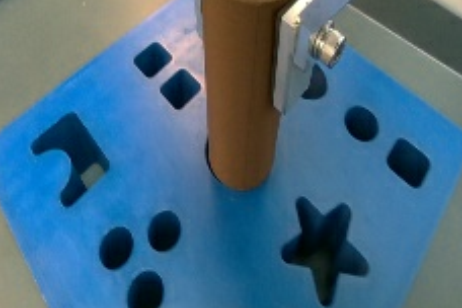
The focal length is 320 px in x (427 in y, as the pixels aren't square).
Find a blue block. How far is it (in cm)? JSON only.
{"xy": [146, 266], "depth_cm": 16.5}
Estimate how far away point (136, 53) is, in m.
0.240
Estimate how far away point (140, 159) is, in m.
0.196
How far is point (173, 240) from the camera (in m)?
0.193
